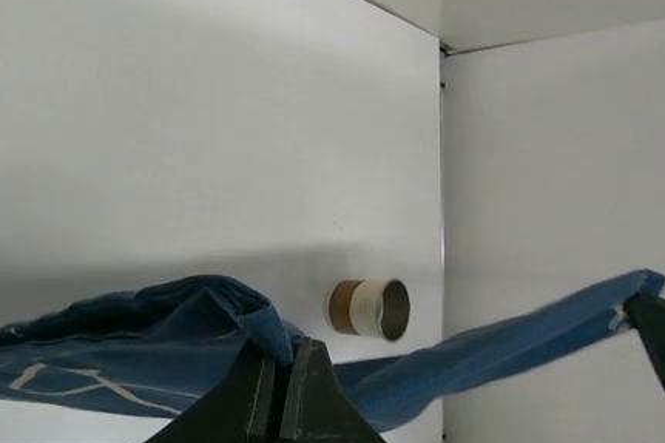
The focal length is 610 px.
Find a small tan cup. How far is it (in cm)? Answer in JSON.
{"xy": [361, 307], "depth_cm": 72.2}
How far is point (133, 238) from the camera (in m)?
0.534
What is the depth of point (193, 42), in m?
0.581
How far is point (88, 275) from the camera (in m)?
0.502
